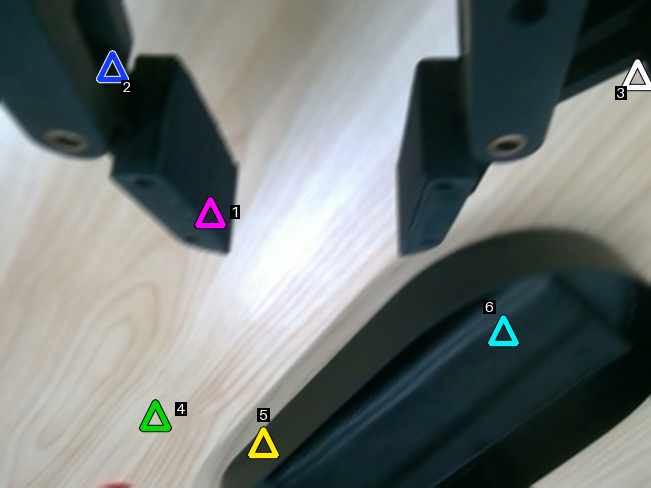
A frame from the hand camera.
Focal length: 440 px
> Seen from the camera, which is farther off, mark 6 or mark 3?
mark 6
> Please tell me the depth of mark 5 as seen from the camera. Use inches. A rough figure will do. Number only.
10
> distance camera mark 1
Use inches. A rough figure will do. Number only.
4
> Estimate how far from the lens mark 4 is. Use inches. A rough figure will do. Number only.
9
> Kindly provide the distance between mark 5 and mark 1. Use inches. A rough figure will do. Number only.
7
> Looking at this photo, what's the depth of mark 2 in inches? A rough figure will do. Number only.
3
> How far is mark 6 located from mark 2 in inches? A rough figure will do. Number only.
7
